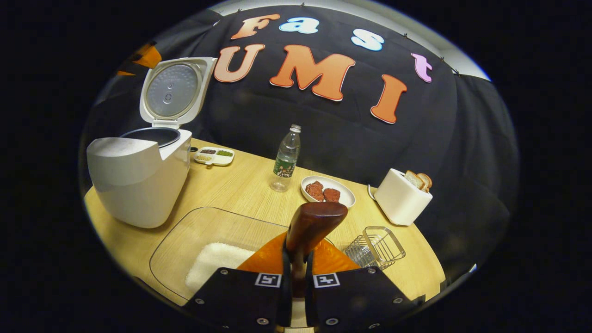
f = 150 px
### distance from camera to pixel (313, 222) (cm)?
7.5 centimeters

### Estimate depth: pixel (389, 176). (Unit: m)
0.516 meters

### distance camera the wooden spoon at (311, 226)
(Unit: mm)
76 millimeters

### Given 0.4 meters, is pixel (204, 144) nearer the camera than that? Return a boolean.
False

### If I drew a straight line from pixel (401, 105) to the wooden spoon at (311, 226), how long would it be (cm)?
87.2 centimeters

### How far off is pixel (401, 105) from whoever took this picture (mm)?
585 millimeters

